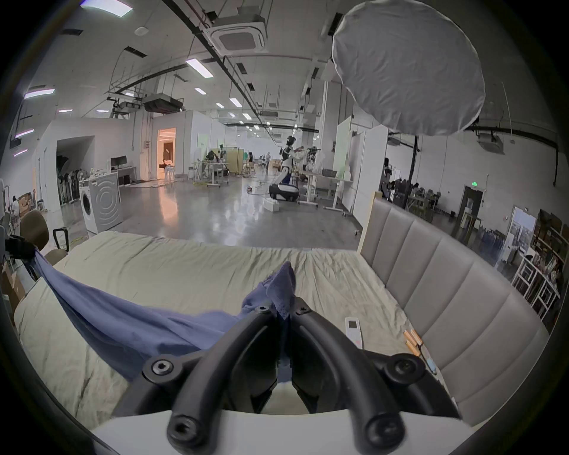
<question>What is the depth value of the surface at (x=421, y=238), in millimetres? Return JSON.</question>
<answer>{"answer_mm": 489}</answer>
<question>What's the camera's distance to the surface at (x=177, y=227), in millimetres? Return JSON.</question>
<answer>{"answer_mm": 2141}</answer>
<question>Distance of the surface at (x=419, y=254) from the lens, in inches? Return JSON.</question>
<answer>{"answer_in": 19.3}</answer>
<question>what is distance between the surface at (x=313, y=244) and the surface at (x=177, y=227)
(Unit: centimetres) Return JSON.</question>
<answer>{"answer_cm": 195.0}</answer>
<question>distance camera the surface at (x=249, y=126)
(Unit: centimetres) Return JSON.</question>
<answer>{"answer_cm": 601.0}</answer>
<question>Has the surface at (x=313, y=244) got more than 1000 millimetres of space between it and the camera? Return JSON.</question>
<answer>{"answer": true}</answer>
